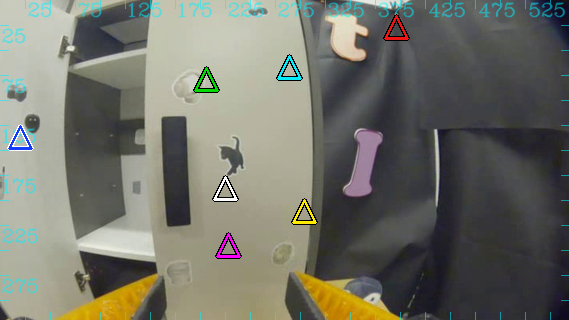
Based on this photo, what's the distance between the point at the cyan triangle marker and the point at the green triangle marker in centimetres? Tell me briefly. Somewhere around 13.8 cm.
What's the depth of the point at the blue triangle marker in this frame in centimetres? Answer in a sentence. It's roughly 23.6 cm from the lens.
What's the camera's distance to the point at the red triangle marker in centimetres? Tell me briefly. 100.5 cm from the camera.
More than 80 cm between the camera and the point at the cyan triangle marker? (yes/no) No.
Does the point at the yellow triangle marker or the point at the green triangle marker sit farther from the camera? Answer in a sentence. The point at the yellow triangle marker lies farther out.
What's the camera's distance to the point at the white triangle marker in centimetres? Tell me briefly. Close to 34.1 cm.
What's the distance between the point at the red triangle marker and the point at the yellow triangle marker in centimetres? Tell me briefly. Just about 116.8 cm.
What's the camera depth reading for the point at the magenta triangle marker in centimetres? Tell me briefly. Close to 34.3 cm.
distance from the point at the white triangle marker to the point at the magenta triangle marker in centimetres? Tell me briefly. About 9.7 cm, straight-line.
